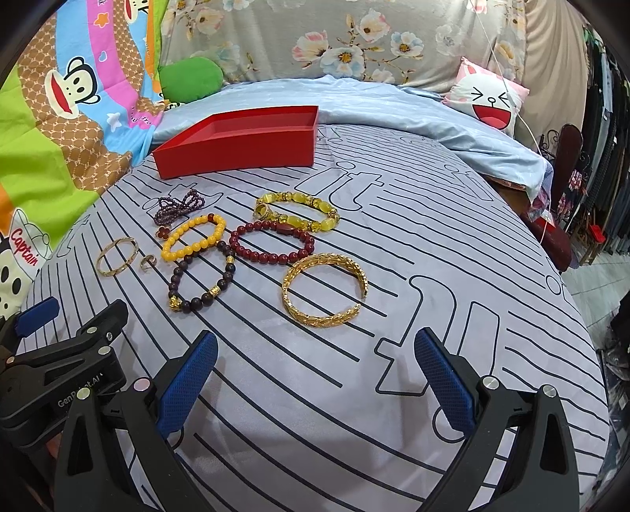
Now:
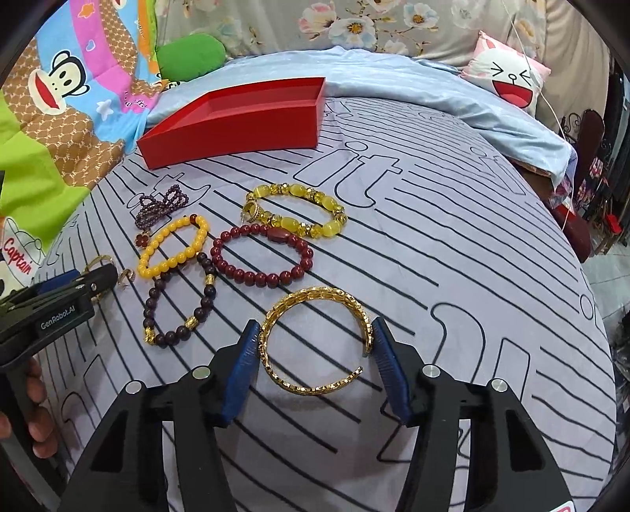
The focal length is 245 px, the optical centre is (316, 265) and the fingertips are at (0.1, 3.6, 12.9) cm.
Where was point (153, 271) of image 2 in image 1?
[178, 253]
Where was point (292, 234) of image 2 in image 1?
[296, 228]
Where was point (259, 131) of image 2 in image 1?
[262, 151]
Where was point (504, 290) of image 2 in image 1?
[473, 269]
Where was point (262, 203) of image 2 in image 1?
[269, 206]
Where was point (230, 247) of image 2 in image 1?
[244, 238]
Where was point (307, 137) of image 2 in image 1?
[304, 157]
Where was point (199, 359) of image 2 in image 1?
[221, 320]
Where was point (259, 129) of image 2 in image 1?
[264, 148]
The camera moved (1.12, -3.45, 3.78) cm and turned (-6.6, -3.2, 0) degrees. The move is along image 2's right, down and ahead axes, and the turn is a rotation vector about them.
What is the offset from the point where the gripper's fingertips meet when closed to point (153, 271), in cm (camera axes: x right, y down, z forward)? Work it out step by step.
In image 1: (178, 253)
Lens distortion: large, but it mostly cancels out here
Without the rotation = (178, 253) rotated by (6.6, 3.2, 0) degrees = (194, 225)
Shift in y = 225 − 271 = -46 px
Pixels from centre = 225 − 265 = -40 px
Depth = (focal length × move down − pixels from centre × move ahead) ÷ shift = (245 × (-3.45) − (-40) × 3.78) ÷ (-46) = (-845.25 − (-151.2)) ÷ (-46) = -694.05 ÷ (-46) = 15.1 cm
Right of the camera ≈ -12.0 cm
Down from the camera ≈ 0.4 cm
From the fingertips = (right, down, depth) − fingertips = (-12.0, 0.4, 15.1) − (0.1, 3.6, 12.9) = (-12.1, -3.2, 2.2) cm
Would the fingertips close on that exact spot? no
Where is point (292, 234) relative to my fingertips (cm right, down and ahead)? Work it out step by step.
In image 1: (296, 228)
Lens distortion: small
Without the rotation = (296, 228) rotated by (6.6, 3.2, 0) degrees = (309, 199)
Shift in y = 199 − 234 = -35 px
Pixels from centre = 199 − 265 = -66 px
Depth = (focal length × move down − pixels from centre × move ahead) ÷ shift = (245 × (-3.45) − (-66) × 3.78) ÷ (-35) = (-845.25 − (-249.48)) ÷ (-35) = -595.77 ÷ (-35) = 17.0 cm
Right of the camera = (x − centre x) × depth ÷ focal length = (292 − 316) × 17.0 ÷ 245 = -1.7 cm
Down from the camera = (y − centre y) × depth ÷ focal length = (234 − 265) × 17.0 ÷ 245 = -2.2 cm
From the fingertips = (right, down, depth) − fingertips = (-1.7, -2.2, 17.0) − (0.1, 3.6, 12.9) = (-1.8, -5.8, 4.1) cm
Would the fingertips close on that exact spot? no
